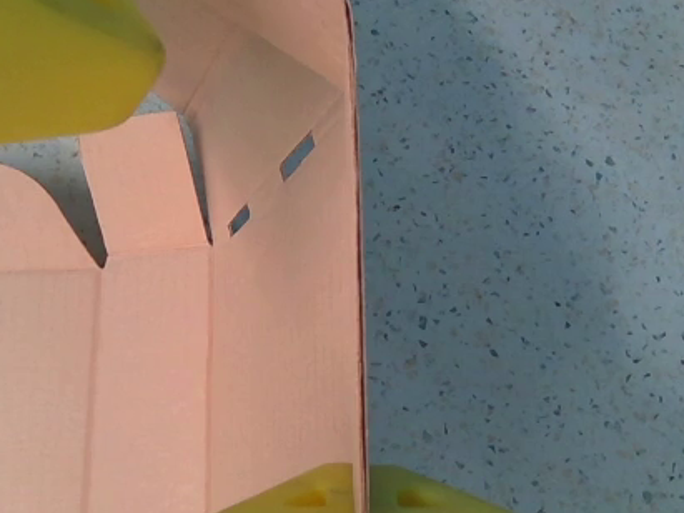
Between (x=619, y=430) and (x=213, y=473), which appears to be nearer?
(x=213, y=473)

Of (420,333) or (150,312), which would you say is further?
(420,333)

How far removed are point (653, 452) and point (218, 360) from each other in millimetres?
159

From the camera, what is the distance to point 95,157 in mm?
207

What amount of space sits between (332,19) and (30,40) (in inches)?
1.74

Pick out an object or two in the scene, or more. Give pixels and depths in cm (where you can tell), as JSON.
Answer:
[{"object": "held panel", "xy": [292, 333]}, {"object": "paper box", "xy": [20, 400], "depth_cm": 20.4}]

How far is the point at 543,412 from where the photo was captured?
0.763ft

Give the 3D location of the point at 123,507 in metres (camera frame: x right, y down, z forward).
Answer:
(-0.066, 0.076, 0.198)

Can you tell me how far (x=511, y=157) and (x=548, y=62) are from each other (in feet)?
0.16

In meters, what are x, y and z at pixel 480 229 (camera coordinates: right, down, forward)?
(0.053, -0.011, 0.250)

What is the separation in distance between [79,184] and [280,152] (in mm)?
119

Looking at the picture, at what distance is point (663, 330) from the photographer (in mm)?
247

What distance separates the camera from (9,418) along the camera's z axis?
202 mm

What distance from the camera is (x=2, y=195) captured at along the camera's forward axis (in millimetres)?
213

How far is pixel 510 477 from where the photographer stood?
22.5 centimetres

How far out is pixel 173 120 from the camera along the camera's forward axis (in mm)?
203

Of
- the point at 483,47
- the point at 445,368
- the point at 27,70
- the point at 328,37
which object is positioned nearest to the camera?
the point at 27,70

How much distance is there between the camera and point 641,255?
0.25 m
